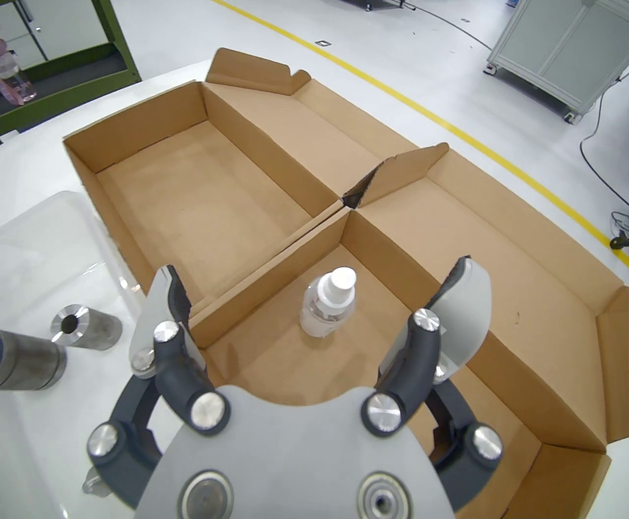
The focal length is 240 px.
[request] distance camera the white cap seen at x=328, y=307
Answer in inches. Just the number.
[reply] 6.2
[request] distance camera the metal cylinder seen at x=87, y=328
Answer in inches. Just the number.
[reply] 8.0
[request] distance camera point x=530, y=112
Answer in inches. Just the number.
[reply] 64.2
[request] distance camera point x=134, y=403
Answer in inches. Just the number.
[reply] 2.9
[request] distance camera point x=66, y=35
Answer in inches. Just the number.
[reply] 45.8
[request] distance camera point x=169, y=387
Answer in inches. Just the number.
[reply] 2.6
